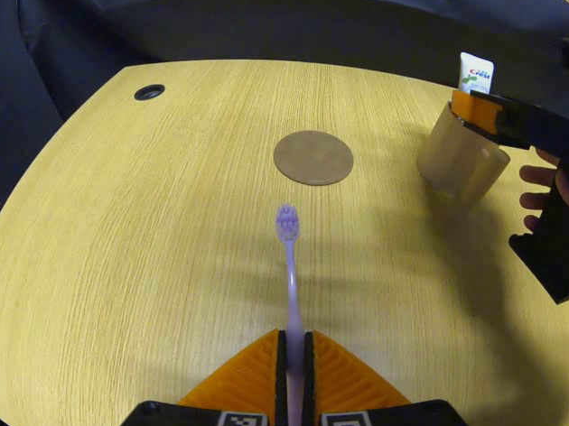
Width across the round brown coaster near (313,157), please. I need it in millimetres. 90 mm.
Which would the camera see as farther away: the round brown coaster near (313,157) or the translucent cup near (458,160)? The round brown coaster.
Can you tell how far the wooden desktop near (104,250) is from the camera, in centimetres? 21.2 cm.
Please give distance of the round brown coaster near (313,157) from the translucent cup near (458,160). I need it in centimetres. 15.6 cm.
